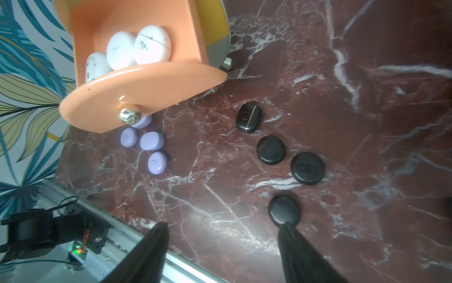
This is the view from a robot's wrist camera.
Operator: How far is it, along the gripper's heading, from the fingertips to the black cases at 270,149?
(A) 37.1 cm (B) 17.6 cm
Robot: B
Operator: The black cases at 270,149 is to the right of the end effector, true?
(A) No (B) Yes
Robot: B
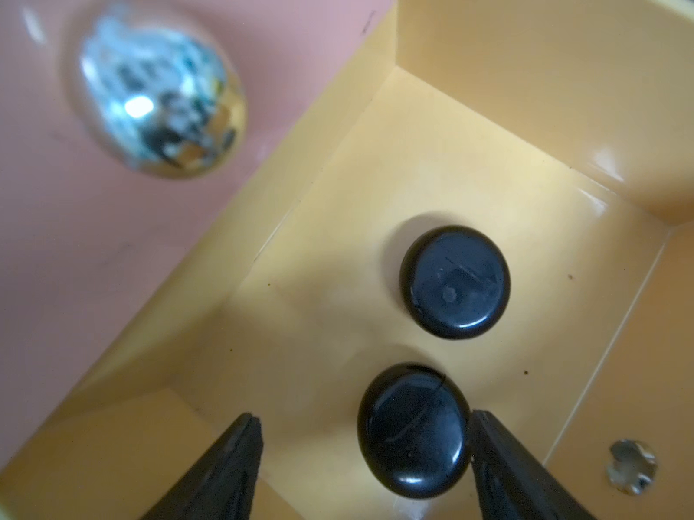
Operator: How far is it, along the gripper's heading, from the fingertips to the black earphone case at 415,432?
Robot: 1.4 cm.
Operator: The black earphone case at 415,432 is to the right of the end effector, true?
(A) Yes (B) No
Robot: A
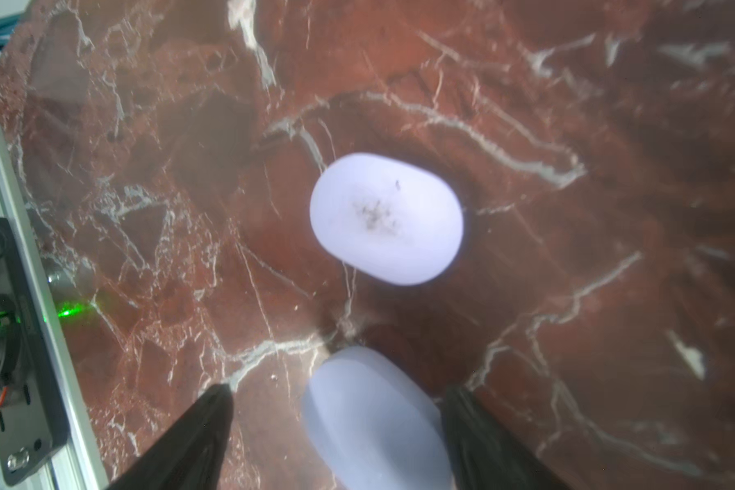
Operator: How far is it, along the gripper's heading, from the fingertips to the metal rail at 49,310?
(A) 7.2 cm (B) 11.0 cm (C) 3.1 cm (D) 4.7 cm
Robot: B
Operator: The metal rail at 49,310 is to the right of the end effector, true?
(A) Yes (B) No
Robot: B
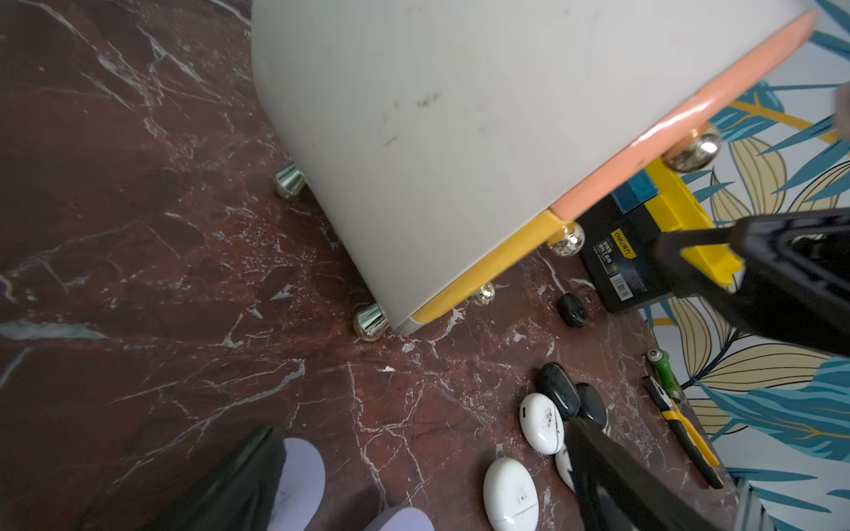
Operator: How far is it, along the gripper's heading, from the fingertips to the purple case at 303,478?
(A) 3.8 cm (B) 2.5 cm (C) 5.6 cm
Robot: B
Operator: The purple case at 303,478 is to the right of the end effector, true?
(A) Yes (B) No
Robot: B
